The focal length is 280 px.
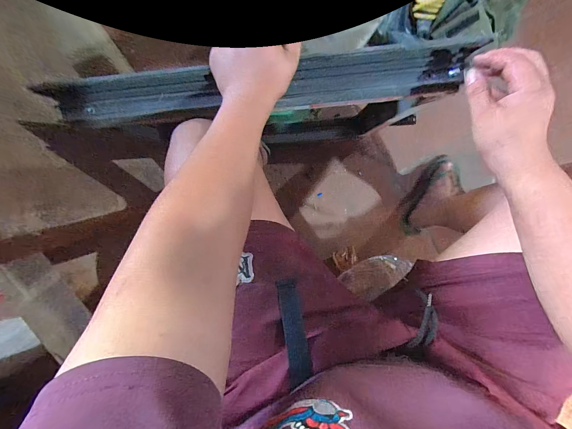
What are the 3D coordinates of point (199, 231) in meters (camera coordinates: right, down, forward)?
(-0.066, 0.013, 0.213)

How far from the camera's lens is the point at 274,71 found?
326mm

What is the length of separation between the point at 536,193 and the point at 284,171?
64.8 cm

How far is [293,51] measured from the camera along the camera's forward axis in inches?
12.95

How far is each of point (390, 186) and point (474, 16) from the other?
470mm

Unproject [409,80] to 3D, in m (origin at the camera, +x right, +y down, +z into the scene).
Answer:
(0.164, -0.177, 0.368)

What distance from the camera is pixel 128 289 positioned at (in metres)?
0.182

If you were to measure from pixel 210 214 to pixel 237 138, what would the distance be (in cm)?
9.7

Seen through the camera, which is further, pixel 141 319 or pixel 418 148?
pixel 418 148

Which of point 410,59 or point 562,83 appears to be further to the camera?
point 562,83

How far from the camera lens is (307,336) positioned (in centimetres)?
31.9

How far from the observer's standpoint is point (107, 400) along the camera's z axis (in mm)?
133

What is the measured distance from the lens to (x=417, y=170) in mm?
879

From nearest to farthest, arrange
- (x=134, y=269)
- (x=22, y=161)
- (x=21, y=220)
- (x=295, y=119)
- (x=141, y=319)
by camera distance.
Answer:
(x=141, y=319) → (x=134, y=269) → (x=21, y=220) → (x=22, y=161) → (x=295, y=119)

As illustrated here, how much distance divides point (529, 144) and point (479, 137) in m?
0.045

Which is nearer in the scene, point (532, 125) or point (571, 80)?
point (532, 125)

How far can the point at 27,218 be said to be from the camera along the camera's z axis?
0.338m

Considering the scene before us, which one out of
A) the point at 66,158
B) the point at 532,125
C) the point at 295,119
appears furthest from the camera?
the point at 295,119

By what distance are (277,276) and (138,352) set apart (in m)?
0.205

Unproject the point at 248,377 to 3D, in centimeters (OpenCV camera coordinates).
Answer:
(-4.3, 18.6, 31.8)

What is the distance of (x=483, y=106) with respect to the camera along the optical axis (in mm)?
309

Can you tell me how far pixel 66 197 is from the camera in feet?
1.305

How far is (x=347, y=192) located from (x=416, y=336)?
0.642 metres
